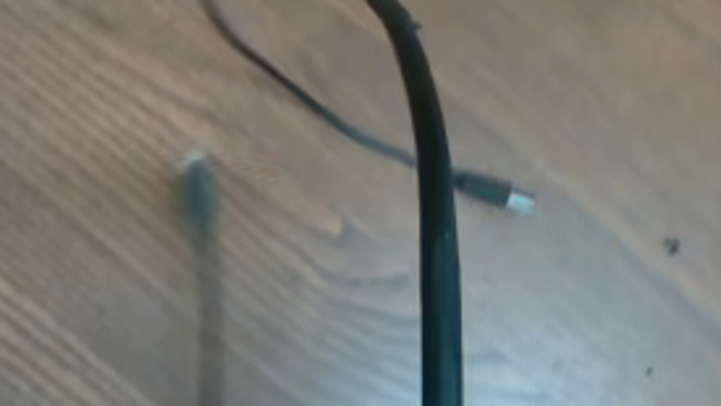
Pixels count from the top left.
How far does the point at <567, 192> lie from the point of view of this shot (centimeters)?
44
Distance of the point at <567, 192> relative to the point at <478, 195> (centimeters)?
5
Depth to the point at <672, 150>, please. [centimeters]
45
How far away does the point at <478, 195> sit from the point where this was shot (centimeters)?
43
